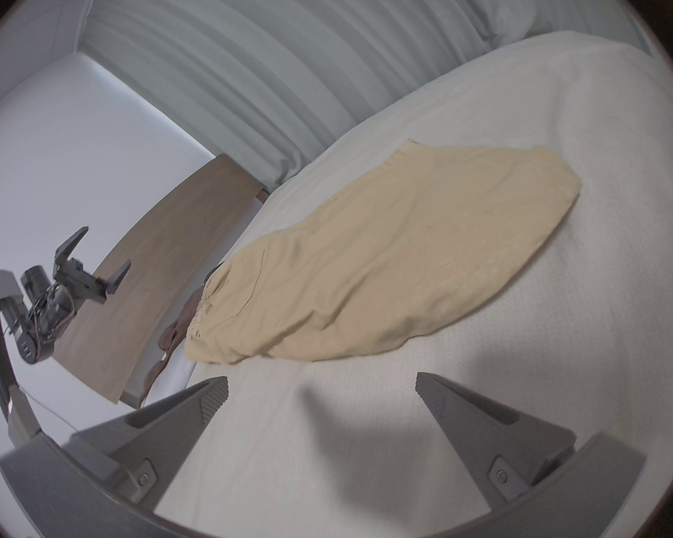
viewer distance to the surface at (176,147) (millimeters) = 991
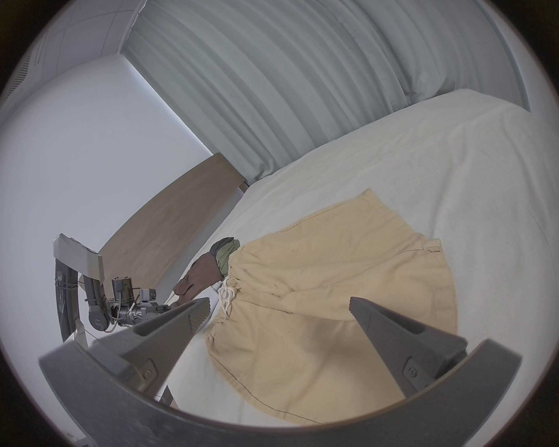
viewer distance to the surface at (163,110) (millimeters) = 1028
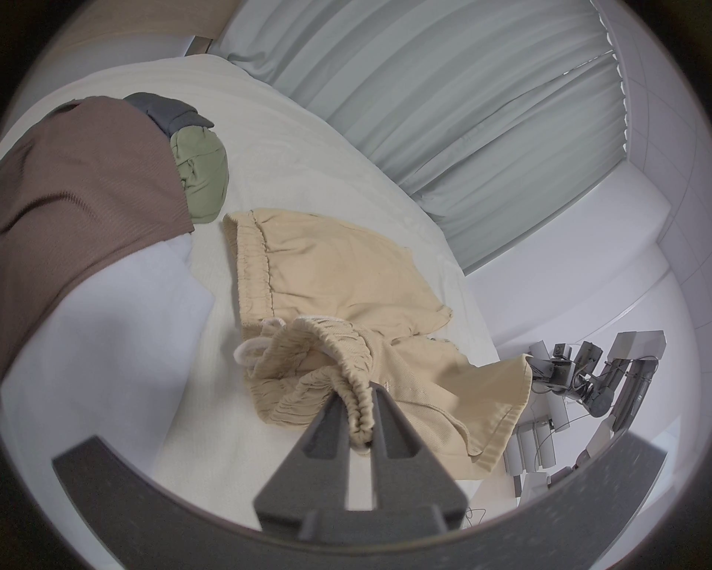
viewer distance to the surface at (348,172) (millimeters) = 564
